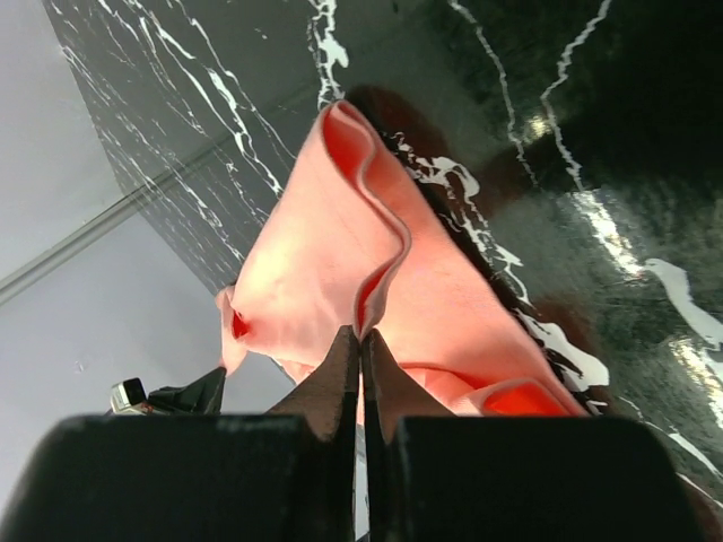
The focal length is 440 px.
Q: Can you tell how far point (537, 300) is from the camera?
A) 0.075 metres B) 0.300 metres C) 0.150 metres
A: C
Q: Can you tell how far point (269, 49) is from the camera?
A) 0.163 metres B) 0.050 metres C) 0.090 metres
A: A
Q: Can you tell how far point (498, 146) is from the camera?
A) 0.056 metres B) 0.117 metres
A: B
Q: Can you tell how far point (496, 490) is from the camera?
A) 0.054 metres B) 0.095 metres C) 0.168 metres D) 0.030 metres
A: D
